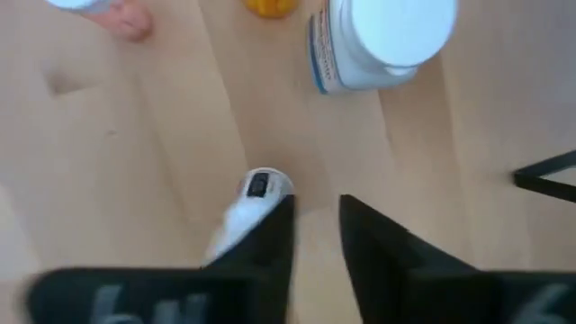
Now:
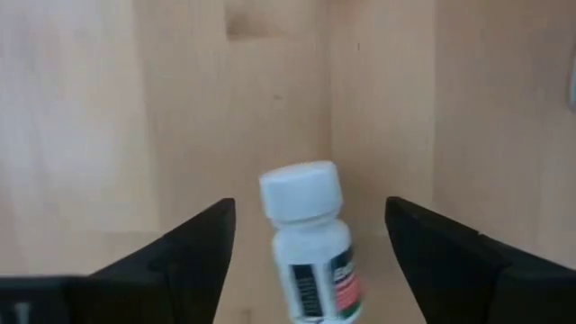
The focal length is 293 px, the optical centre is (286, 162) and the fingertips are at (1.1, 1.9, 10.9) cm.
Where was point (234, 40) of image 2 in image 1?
[59, 95]
